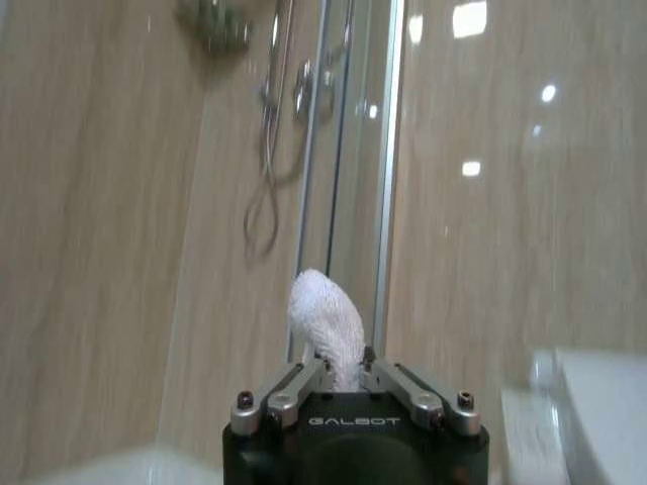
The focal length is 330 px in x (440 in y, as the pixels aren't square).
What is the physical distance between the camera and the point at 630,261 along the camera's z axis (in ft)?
2.585

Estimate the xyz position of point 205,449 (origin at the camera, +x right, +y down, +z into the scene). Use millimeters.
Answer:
(-415, 520, 1126)

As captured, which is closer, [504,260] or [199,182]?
[504,260]

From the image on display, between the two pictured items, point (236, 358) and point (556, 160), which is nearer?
point (556, 160)

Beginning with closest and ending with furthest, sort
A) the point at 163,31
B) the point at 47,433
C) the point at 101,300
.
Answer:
the point at 47,433 → the point at 101,300 → the point at 163,31

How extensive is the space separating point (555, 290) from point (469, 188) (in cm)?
29.9

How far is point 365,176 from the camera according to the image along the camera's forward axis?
1081mm

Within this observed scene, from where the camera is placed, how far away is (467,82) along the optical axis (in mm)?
1017

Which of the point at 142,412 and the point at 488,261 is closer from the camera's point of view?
the point at 488,261

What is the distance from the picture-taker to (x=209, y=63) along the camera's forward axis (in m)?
1.463

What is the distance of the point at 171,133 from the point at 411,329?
42.12 inches

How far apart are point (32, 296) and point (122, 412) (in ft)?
1.390

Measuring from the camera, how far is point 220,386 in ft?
3.770

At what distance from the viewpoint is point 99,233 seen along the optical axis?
3.504ft

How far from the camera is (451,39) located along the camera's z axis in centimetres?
105.8

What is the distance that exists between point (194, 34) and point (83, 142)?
599 mm

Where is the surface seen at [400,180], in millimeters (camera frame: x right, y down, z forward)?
(239, -162, 1050)

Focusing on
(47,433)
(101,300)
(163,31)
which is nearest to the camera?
(47,433)

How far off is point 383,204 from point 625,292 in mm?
613

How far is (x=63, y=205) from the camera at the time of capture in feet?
3.159

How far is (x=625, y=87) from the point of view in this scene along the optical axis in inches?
33.39

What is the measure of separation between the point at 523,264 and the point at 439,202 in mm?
258

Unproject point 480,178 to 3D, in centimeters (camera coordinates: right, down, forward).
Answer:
(45.2, -15.3, 95.6)
